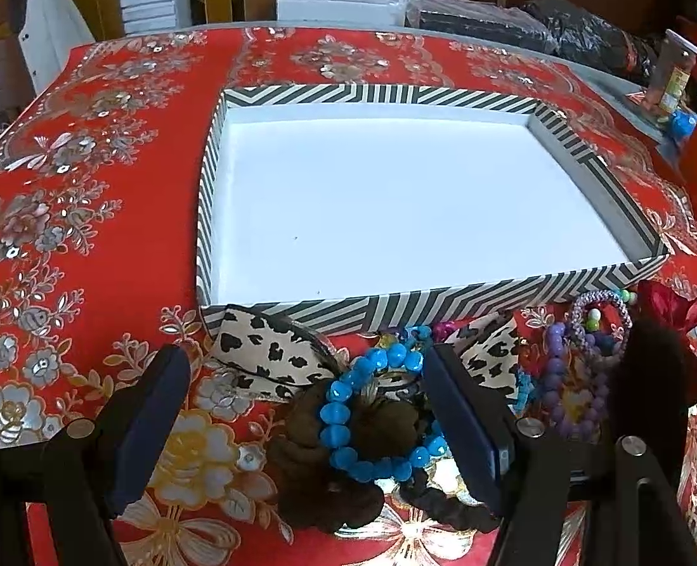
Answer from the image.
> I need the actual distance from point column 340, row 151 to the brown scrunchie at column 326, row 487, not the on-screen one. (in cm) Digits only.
25.1
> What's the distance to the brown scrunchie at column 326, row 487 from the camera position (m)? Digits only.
0.138
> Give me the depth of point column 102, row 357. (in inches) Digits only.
7.1
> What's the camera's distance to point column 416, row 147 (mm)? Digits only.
321
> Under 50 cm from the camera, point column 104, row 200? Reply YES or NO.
YES
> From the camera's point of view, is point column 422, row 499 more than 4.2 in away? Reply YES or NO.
YES
